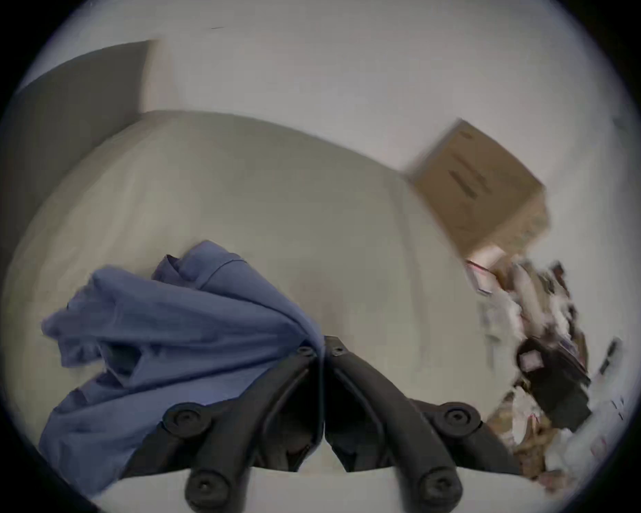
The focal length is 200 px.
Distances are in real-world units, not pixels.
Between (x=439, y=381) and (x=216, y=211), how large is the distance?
56.7cm

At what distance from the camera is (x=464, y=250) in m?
0.696

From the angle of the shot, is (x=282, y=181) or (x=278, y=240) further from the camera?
(x=282, y=181)

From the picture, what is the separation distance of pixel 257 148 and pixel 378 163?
0.638 meters

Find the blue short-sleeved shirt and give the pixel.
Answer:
[178, 325]

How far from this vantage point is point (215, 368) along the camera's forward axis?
0.598ft

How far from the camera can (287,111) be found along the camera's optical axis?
68.6 cm

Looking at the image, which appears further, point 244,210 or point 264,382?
point 244,210

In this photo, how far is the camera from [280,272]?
1.034 feet

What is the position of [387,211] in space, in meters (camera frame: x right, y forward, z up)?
(0.220, 0.606, 0.150)

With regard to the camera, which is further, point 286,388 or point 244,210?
point 244,210

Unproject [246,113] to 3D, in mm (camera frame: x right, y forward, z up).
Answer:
(-322, 663, 621)

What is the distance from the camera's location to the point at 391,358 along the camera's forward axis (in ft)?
0.985

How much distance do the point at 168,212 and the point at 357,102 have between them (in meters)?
0.839

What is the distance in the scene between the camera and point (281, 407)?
0.181 ft

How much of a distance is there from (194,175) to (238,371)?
1.343 feet

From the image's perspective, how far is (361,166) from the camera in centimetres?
75.9

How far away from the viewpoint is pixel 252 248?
319mm
